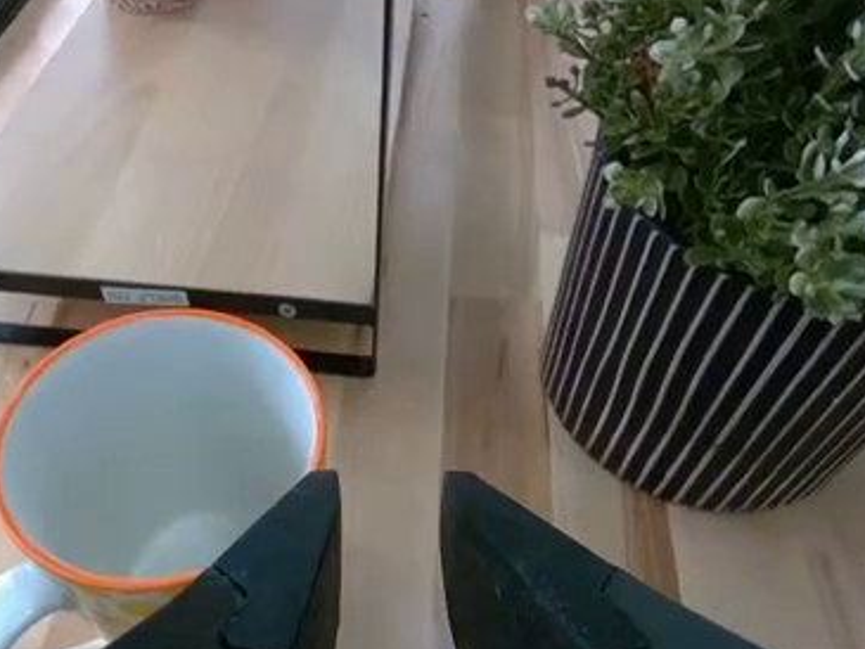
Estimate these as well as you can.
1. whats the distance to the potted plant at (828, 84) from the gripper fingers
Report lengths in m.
About 0.156 metres.
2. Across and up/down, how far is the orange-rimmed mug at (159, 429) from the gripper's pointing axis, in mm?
64 millimetres left and 45 millimetres down.
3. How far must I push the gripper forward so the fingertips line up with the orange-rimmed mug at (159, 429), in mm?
About 127 millimetres.
